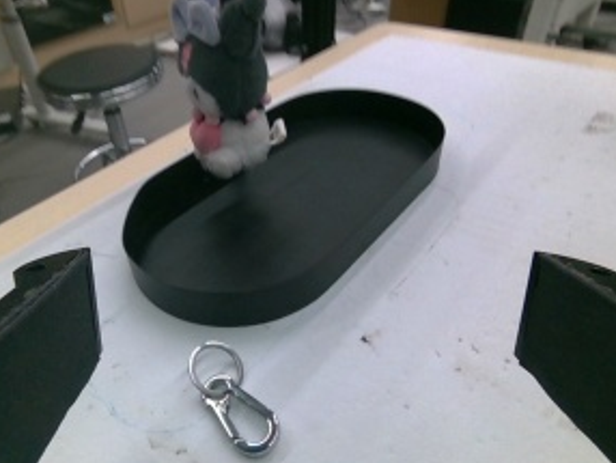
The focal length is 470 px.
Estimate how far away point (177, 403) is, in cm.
24.0
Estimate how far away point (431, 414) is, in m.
0.227
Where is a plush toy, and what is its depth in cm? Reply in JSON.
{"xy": [220, 54], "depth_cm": 28.5}
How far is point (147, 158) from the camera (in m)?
0.468
